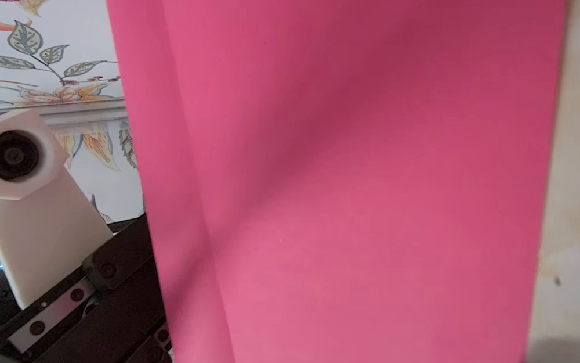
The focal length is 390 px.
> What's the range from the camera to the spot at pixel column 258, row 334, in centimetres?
Maybe 15.1 cm.
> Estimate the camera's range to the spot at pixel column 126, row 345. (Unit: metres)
That's 0.197 m.
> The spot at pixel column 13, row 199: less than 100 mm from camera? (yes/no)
No
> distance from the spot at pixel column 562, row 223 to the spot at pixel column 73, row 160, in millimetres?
~813 mm
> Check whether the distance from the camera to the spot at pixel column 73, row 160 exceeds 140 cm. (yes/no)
No
